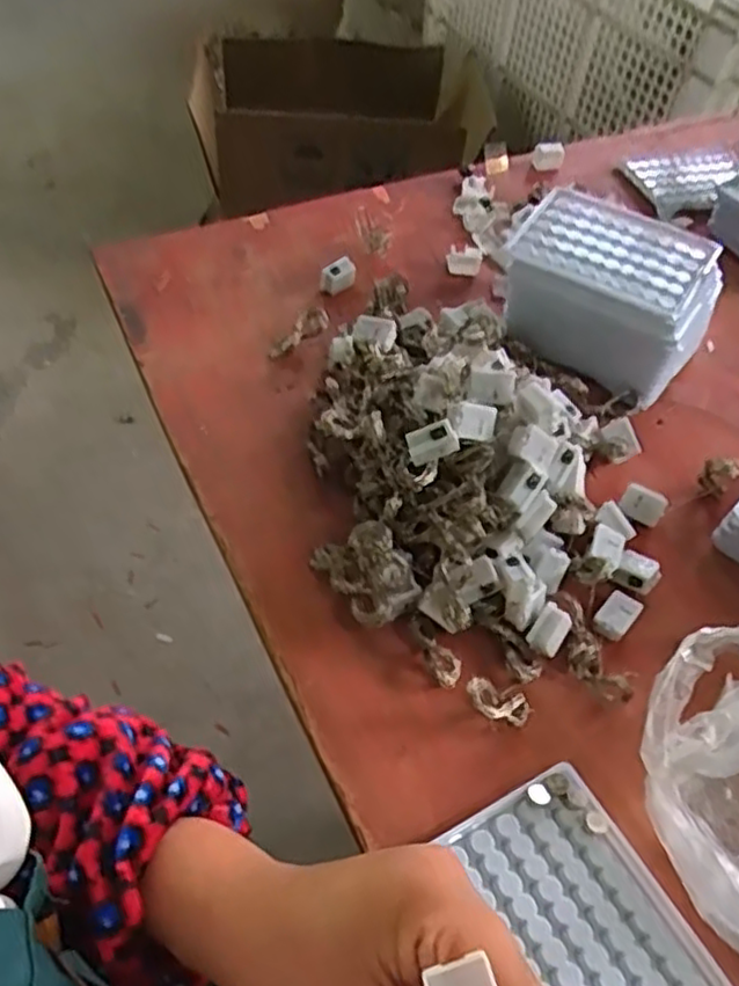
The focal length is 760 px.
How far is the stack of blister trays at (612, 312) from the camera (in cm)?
56.7
